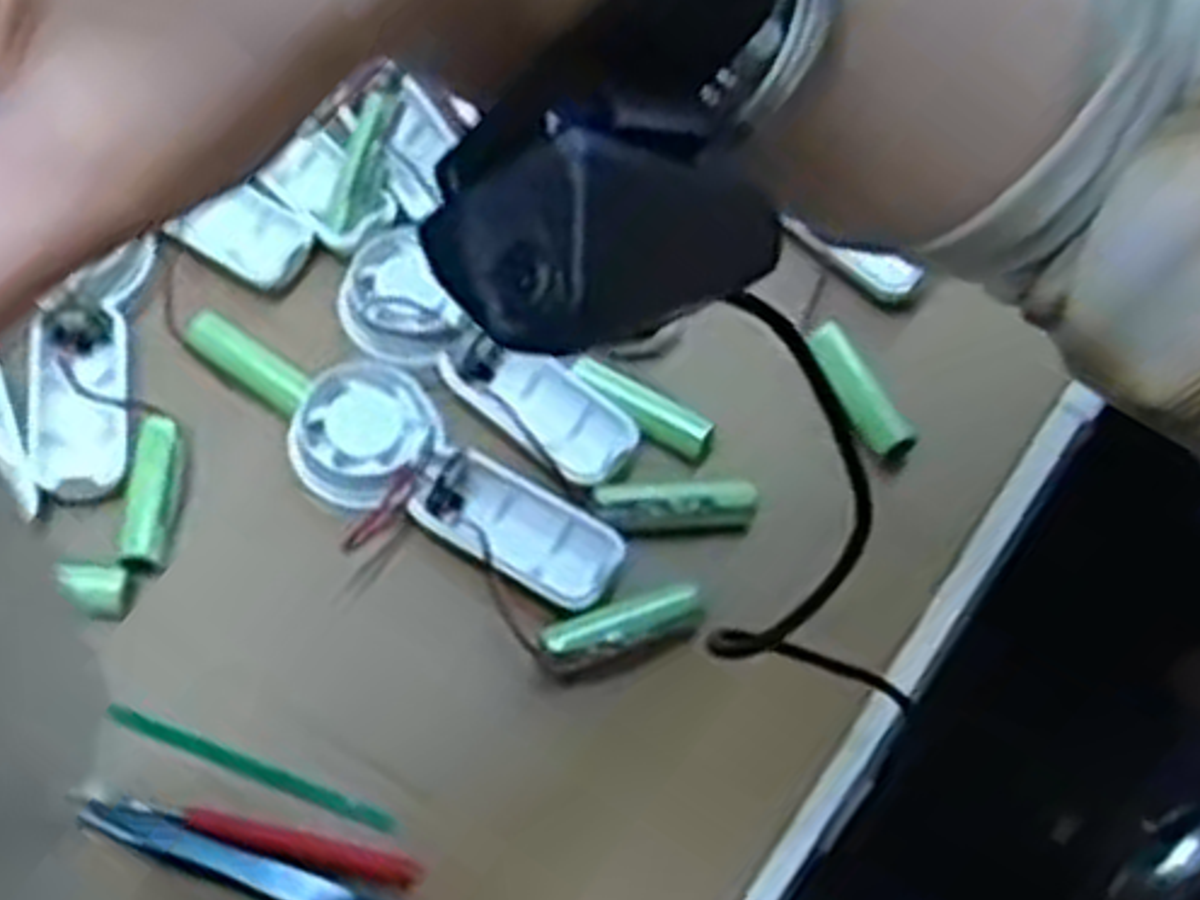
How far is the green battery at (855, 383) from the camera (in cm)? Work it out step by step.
Opposite edges: (811, 330), (905, 457)
Actual size ~ 5.1 cm
Apparent size = sqrt((905 - 811)**2 + (457 - 330)**2) = 158 px
Focal length ~ 1690 px
Distance from the camera = focal length * actual size / apparent size = 1690 * 5.1 / 158 = 54.6 cm
